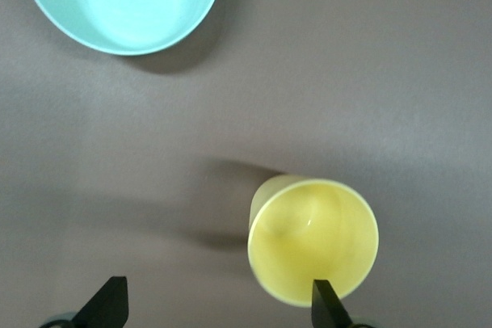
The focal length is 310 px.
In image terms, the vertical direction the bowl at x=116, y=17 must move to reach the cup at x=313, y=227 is down.
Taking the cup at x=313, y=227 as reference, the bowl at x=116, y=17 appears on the left side in the photo.
